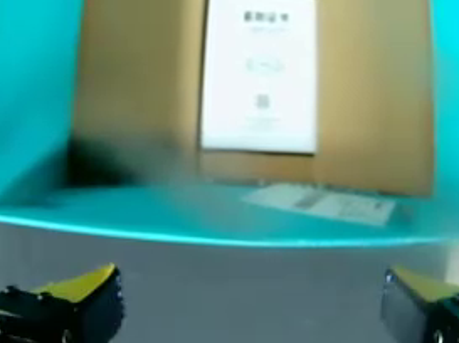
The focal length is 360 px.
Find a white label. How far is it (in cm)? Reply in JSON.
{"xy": [261, 32], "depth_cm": 34.7}
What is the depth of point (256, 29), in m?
0.347
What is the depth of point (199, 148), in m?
0.348
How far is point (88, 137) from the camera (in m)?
0.343
